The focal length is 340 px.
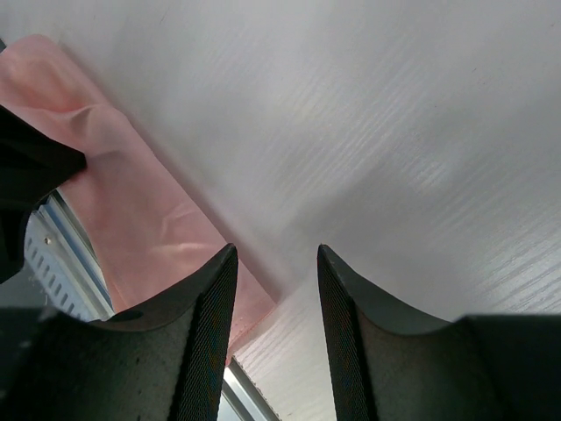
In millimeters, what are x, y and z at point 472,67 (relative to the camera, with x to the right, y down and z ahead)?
(80, -60, 142)

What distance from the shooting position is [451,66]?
0.14m

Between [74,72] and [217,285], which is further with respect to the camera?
[74,72]

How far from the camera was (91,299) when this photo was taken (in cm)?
28.3

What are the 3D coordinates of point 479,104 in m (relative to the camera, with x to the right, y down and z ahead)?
(0.083, -0.044, 0.142)

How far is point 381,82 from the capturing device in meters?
0.16

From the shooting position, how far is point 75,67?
24.7 centimetres

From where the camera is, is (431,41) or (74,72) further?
(74,72)

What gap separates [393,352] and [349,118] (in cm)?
13.8

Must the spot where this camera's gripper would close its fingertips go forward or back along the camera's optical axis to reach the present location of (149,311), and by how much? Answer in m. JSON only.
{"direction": "back", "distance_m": 0.073}

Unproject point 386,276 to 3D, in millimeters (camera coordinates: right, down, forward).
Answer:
(52, 33, 170)

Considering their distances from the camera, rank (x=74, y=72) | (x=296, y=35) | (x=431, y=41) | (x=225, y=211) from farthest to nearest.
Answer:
1. (x=74, y=72)
2. (x=225, y=211)
3. (x=296, y=35)
4. (x=431, y=41)

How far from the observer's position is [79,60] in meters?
0.26

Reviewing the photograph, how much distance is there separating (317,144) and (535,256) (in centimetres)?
10.8

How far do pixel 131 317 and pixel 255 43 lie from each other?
163 mm

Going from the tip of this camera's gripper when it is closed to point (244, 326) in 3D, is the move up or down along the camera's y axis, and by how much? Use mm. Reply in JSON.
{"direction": "down", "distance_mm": 49}

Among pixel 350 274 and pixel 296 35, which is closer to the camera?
pixel 350 274

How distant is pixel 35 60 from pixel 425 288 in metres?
0.30

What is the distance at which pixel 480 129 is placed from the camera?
0.14 metres

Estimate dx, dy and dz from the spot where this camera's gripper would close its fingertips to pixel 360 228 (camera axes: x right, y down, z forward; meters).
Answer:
(0.042, -0.009, 0.024)

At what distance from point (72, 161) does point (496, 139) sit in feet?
0.82

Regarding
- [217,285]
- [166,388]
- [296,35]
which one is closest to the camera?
[166,388]

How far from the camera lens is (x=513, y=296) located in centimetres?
14.6

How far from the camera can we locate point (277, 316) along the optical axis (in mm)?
203

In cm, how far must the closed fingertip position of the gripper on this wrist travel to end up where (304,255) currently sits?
4.3

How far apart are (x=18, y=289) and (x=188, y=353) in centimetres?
36.0

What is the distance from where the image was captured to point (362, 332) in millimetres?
66
